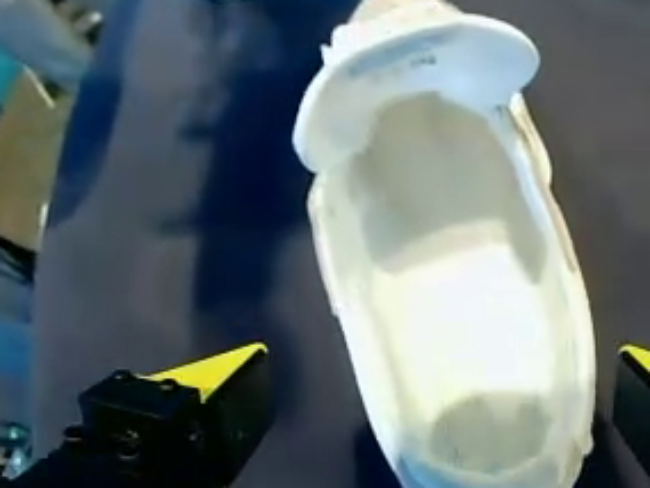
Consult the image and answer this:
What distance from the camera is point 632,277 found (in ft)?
0.705

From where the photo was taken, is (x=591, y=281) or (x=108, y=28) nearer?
(x=591, y=281)

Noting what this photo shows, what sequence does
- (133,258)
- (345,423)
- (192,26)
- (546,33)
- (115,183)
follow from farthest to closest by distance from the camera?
(192,26)
(115,183)
(133,258)
(546,33)
(345,423)

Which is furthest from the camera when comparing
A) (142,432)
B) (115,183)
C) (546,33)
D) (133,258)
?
(115,183)

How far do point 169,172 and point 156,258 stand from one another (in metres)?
0.066

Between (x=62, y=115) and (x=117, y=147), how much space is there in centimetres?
169.3

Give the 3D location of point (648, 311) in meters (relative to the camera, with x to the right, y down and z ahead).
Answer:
(0.164, 0.040, 0.207)

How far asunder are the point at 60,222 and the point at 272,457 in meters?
0.267

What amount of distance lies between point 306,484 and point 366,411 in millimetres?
56

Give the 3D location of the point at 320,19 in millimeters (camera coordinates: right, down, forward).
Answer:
(-10, -172, 346)

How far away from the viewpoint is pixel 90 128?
0.400 metres

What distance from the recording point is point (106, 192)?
364 mm

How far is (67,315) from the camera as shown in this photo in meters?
0.341

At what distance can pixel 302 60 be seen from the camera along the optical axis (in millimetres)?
336

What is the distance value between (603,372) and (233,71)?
12.91 inches

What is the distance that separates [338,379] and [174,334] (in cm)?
11.5

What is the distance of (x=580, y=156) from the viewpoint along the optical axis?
24.4 centimetres

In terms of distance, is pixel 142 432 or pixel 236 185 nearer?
pixel 142 432

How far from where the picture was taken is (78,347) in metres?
0.328

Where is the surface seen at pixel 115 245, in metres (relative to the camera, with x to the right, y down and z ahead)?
(-0.161, 0.005, 0.343)

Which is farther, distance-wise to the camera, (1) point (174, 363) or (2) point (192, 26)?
(2) point (192, 26)

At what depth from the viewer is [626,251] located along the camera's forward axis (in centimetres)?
22.0

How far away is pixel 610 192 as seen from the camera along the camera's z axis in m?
0.232
